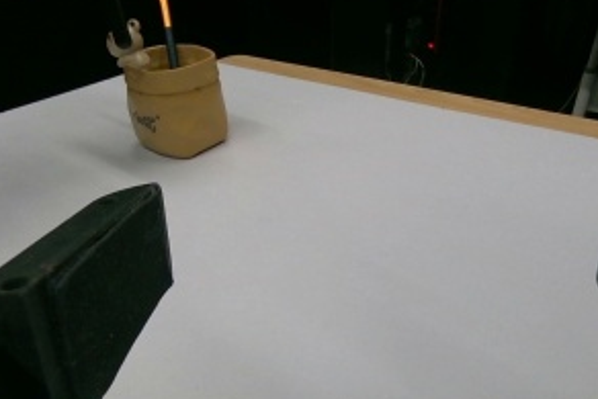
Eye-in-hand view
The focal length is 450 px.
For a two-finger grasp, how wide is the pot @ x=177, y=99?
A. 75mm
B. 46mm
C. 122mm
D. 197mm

A

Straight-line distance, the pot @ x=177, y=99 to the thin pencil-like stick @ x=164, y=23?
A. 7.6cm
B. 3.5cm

A

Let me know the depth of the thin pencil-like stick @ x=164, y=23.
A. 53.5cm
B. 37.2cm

B

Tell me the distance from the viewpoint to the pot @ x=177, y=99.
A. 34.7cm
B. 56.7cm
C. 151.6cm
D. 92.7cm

A

